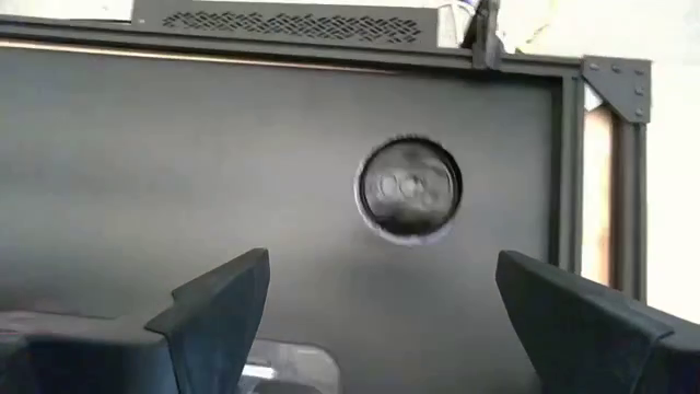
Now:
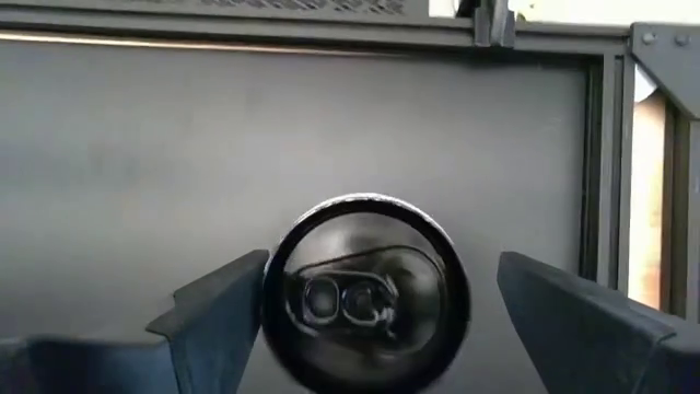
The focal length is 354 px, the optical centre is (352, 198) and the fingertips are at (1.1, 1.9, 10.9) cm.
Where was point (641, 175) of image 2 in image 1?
[593, 165]
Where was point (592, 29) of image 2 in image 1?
[554, 58]
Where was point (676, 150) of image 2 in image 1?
[618, 146]
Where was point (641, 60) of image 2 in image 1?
[589, 81]
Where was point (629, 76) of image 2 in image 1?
[581, 92]
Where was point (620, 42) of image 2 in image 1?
[574, 67]
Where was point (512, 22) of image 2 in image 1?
[499, 52]
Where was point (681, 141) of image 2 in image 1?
[621, 139]
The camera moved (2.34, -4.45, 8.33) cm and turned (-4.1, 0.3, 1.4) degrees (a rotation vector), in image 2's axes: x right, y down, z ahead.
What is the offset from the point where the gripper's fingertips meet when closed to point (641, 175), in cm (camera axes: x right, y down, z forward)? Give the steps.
In image 1: (593, 165)
Lens distortion: small
With the camera's turn undone = (593, 165) rotated by (4.1, -0.3, -1.4) degrees = (591, 133)
Shift in x = 591 - 641 = -50 px
Pixels from centre = 591 - 352 = 239 px
Depth = (focal length × move right - pixels from centre × move ahead) / shift = (354 × 2.34 - 239 × 8.33) / (-50) = (828.36 - 1990.87) / (-50) = -1162.51 / (-50) = 23.3 cm
Right of the camera ≈ 19.3 cm
Down from the camera ≈ -1.5 cm
From the fingertips = (right, down, depth) - fingertips = (19.3, -1.5, 23.3) - (1.1, 1.9, 10.9) = (18.2, -3.4, 12.4) cm
Between the fingers? no
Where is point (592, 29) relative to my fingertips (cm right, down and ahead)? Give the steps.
In image 1: (554, 58)
Lens distortion: small
With the camera's turn undone = (554, 58) rotated by (4.1, -0.3, -1.4) degrees = (554, 23)
Shift in x = 554 - 592 = -38 px
Pixels from centre = 554 - 352 = 202 px
Depth = (focal length × move right - pixels from centre × move ahead) / shift = (354 × 2.34 - 202 × 8.33) / (-38) = (828.36 - 1682.66) / (-38) = -854.3 / (-38) = 22.5 cm
Right of the camera ≈ 15.5 cm
Down from the camera ≈ -10.9 cm
From the fingertips = (right, down, depth) - fingertips = (15.5, -10.9, 22.5) - (1.1, 1.9, 10.9) = (14.4, -12.8, 11.6) cm
Between the fingers? no
